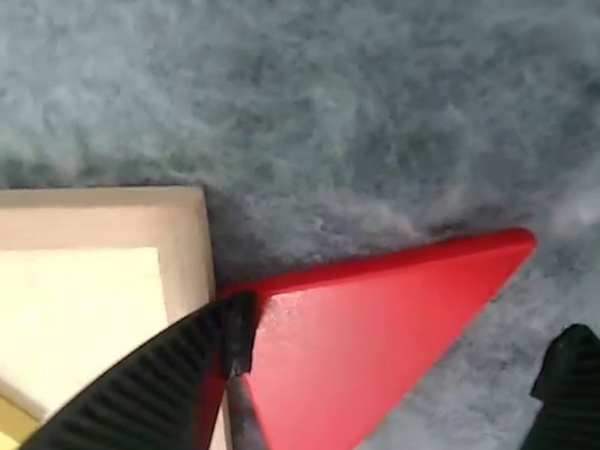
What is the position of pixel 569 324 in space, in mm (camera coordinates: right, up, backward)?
(61, -22, -129)

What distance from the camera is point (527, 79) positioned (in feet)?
0.33

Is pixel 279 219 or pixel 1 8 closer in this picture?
pixel 1 8

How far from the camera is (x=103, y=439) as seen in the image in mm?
81

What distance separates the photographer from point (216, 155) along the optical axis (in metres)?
0.11

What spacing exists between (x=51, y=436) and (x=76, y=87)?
0.198 ft

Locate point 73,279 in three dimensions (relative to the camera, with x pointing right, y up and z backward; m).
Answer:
(-0.052, -0.013, -0.121)

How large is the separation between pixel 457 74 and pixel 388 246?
3.8 centimetres

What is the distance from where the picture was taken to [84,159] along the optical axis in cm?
10.6

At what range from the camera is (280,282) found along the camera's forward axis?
0.12 metres

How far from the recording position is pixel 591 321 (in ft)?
0.42

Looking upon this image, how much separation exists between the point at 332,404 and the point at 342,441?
0.047 ft

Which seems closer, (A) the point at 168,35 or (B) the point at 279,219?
(A) the point at 168,35

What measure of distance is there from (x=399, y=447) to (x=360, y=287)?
0.06 meters

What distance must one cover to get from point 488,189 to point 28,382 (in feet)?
0.40

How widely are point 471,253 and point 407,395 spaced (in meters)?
0.05

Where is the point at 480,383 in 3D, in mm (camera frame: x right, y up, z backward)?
(44, -39, -139)

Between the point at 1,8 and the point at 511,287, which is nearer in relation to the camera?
the point at 1,8

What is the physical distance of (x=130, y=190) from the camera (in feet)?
0.36

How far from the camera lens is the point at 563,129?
0.341ft

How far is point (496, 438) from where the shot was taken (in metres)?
0.15
